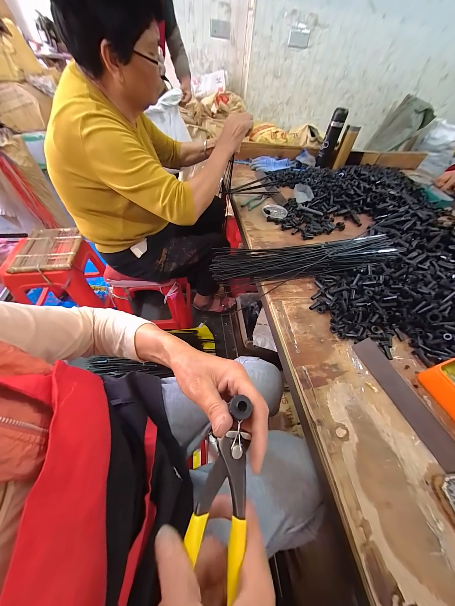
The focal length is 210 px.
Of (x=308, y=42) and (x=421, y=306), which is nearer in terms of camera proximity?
(x=421, y=306)

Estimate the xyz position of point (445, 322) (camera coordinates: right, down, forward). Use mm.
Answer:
(469, 41, 441)

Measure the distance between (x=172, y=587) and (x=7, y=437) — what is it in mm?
148

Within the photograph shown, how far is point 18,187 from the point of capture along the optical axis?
4.088ft

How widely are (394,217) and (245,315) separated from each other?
0.74 metres

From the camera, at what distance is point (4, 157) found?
3.733ft

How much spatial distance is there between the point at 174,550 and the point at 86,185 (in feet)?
2.46

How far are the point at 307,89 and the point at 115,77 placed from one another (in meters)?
2.17

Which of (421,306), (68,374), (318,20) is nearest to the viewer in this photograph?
(68,374)

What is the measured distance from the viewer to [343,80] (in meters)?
1.84

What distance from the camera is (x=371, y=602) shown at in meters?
0.23

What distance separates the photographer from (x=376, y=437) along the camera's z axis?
1.099 feet

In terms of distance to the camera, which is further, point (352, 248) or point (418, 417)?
point (352, 248)

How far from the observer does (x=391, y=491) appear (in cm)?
29.2

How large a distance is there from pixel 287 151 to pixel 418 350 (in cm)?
103.2

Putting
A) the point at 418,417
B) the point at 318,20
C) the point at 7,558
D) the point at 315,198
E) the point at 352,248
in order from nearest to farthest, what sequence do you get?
the point at 7,558
the point at 418,417
the point at 352,248
the point at 315,198
the point at 318,20

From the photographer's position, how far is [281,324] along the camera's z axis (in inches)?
18.08

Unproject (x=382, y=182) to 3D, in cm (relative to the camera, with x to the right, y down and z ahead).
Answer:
(64.2, -49.9, 85.0)

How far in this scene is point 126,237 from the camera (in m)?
0.71

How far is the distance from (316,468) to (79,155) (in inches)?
33.30

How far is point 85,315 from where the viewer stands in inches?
13.65

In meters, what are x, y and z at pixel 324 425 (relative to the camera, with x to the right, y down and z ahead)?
(0.161, 0.202, 0.339)

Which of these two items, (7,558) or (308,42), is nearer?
(7,558)
